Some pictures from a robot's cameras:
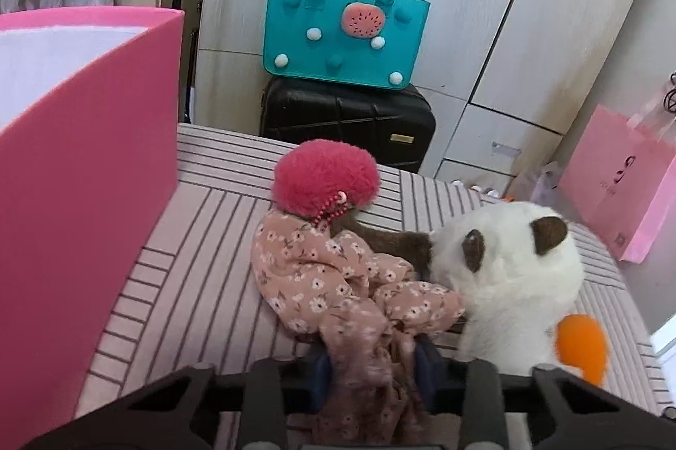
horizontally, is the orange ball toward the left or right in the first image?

Right.

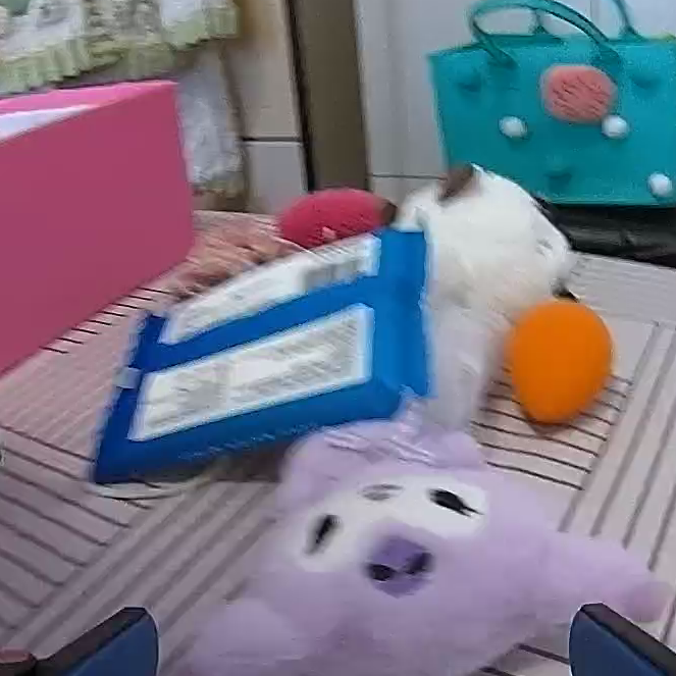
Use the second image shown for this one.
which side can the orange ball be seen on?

Right.

